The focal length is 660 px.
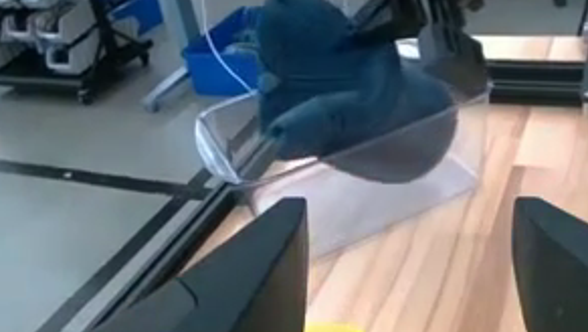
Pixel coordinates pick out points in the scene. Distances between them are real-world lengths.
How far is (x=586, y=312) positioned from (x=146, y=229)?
7.433 ft

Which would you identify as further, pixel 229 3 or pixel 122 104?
pixel 229 3

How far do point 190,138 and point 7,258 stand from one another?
832 millimetres

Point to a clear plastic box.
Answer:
[308, 197]

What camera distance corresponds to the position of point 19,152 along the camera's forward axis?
9.754ft

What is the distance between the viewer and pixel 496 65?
2.535ft

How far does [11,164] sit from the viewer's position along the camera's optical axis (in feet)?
9.416

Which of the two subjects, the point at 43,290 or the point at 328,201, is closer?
the point at 328,201

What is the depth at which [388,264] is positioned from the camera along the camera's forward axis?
1.788ft

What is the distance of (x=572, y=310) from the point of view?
0.082 meters

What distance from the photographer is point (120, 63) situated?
11.581ft

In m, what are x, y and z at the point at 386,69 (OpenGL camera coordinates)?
(0.074, 0.076, -0.508)

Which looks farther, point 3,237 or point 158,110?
point 158,110

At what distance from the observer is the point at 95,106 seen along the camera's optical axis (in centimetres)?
326.0

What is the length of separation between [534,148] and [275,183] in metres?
0.280

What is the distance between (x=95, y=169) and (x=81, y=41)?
0.927 metres

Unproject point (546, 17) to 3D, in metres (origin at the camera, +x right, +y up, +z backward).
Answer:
(1.170, 0.686, -2.890)

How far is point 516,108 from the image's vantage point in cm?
71.4
